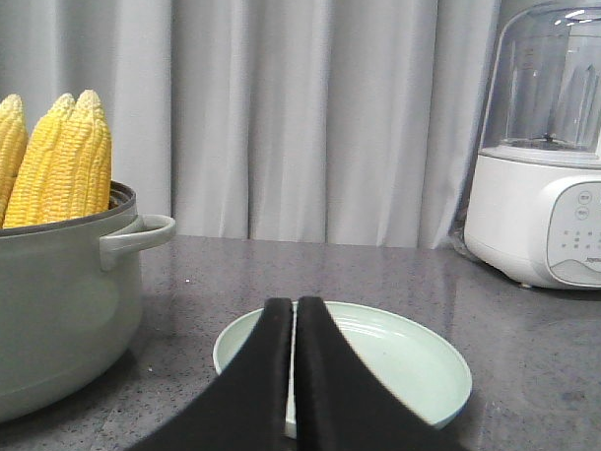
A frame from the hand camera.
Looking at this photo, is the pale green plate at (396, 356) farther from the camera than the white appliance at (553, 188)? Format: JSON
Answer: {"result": false}
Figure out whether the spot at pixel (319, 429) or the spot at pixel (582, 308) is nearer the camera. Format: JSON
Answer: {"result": "spot at pixel (319, 429)"}
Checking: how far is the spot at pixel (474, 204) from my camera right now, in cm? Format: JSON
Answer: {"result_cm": 72.8}
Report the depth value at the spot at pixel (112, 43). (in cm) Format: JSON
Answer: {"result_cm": 73.1}
